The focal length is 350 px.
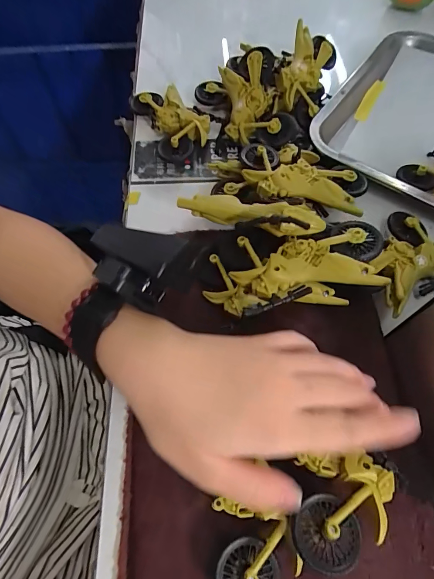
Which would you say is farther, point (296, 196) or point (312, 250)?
point (296, 196)

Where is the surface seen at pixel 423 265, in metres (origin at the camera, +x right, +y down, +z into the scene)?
(0.167, -0.019, 0.280)

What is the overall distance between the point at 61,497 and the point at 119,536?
0.593 feet

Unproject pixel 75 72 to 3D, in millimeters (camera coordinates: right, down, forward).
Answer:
(-249, -381, 610)

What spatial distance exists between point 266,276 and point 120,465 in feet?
0.538

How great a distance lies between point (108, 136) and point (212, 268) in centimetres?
53.5

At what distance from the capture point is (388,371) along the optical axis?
10.54 inches

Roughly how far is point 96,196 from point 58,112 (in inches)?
6.76

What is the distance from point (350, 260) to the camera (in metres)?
0.243

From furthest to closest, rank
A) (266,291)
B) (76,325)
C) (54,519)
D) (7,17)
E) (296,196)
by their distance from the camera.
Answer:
(7,17) → (54,519) → (296,196) → (266,291) → (76,325)

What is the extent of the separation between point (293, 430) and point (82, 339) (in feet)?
0.448

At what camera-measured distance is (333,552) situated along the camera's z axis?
0.608ft

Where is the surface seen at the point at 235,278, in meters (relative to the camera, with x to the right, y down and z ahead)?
(0.014, -0.008, 0.257)

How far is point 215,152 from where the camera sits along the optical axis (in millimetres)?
372

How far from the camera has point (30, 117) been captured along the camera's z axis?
0.672 m

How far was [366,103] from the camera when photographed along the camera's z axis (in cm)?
39.4

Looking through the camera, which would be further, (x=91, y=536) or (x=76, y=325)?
(x=91, y=536)

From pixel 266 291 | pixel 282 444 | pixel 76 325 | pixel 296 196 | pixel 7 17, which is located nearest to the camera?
pixel 282 444

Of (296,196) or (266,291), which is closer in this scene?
(266,291)

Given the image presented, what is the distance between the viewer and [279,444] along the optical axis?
0.586 feet

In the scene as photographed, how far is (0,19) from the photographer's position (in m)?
0.894

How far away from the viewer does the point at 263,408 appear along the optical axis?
0.180m
